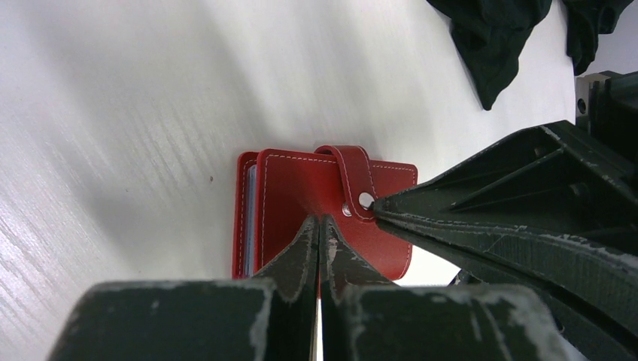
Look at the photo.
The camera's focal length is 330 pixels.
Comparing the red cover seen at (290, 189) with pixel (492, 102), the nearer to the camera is the red cover seen at (290, 189).
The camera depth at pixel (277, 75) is 161 mm.
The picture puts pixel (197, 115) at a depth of 139 mm.
